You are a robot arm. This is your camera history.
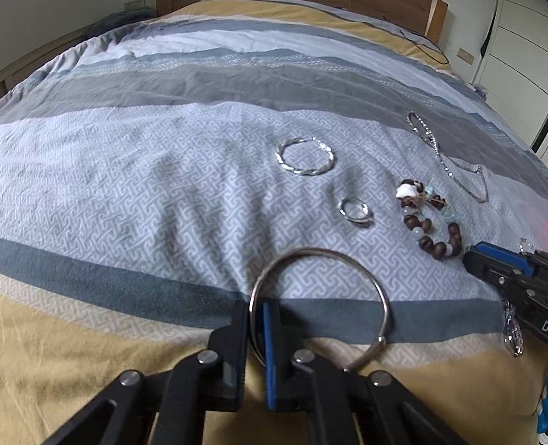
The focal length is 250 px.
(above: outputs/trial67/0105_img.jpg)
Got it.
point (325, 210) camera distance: 14 cm
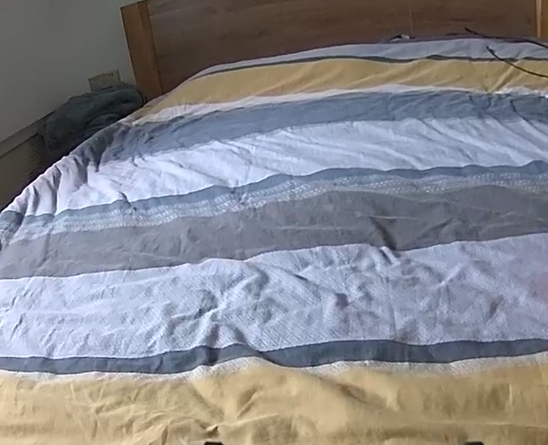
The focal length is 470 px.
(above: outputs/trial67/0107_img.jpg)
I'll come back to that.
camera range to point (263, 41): 188 cm
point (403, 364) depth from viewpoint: 37 cm
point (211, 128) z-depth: 128 cm
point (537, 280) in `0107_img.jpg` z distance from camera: 44 cm
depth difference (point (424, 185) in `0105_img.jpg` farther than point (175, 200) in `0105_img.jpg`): 4 cm
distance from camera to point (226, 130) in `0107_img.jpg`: 124 cm
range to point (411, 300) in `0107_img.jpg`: 45 cm
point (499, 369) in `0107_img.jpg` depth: 35 cm
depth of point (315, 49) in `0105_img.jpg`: 43 cm
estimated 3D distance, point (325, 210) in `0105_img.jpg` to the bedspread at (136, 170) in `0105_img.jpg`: 12 cm
